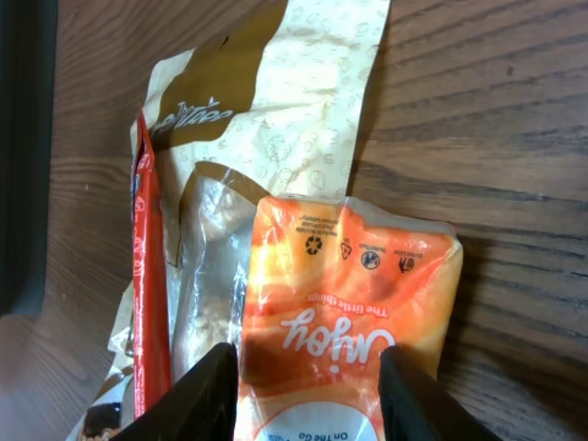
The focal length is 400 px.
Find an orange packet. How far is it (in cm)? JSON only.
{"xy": [355, 268], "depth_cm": 9.3}
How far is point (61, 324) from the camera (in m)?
0.337
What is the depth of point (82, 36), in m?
0.319
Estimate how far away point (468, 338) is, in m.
0.106
